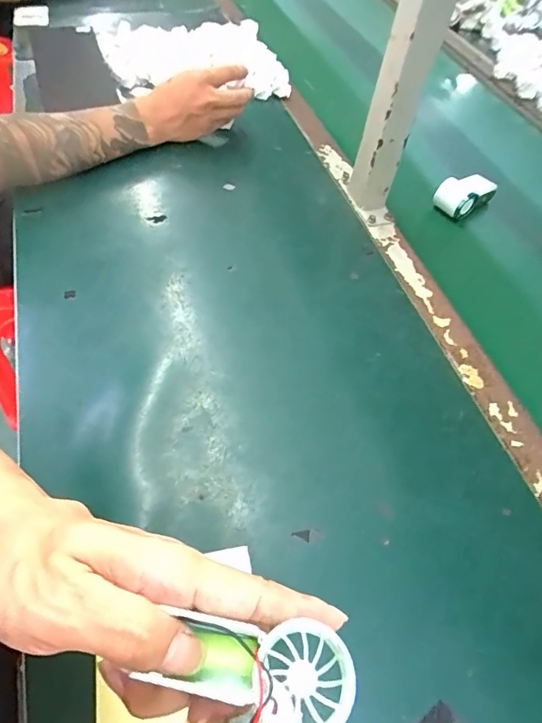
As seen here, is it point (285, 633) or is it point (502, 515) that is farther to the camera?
point (502, 515)

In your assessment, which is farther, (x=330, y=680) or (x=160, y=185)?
(x=160, y=185)

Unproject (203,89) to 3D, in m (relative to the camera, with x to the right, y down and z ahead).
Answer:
(-0.090, -0.363, 0.597)

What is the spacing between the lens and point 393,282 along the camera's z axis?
51.1 cm

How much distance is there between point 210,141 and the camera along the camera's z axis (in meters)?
0.682

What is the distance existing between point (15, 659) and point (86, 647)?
167mm

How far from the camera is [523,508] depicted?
374mm

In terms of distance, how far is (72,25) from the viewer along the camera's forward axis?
0.918 metres

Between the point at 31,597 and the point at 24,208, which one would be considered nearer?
the point at 31,597

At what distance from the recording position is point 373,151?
0.540 m

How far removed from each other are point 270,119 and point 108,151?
287mm

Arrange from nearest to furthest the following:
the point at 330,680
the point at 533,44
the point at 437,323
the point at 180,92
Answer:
the point at 330,680
the point at 437,323
the point at 180,92
the point at 533,44

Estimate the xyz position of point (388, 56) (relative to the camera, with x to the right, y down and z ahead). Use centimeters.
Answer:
(12.7, -32.8, 48.1)

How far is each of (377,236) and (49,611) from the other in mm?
515

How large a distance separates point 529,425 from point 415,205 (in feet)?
1.174

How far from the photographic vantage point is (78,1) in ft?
3.417

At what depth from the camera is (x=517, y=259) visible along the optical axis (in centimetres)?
60.1

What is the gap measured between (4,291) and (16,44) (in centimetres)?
47.1

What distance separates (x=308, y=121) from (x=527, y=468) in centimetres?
62.0

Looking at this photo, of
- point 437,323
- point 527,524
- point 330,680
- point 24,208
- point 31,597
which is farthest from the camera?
point 24,208

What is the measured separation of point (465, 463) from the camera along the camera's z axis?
1.275 feet

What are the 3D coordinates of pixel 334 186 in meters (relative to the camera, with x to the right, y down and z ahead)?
(0.089, -0.245, 0.626)

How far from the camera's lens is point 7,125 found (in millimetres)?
520
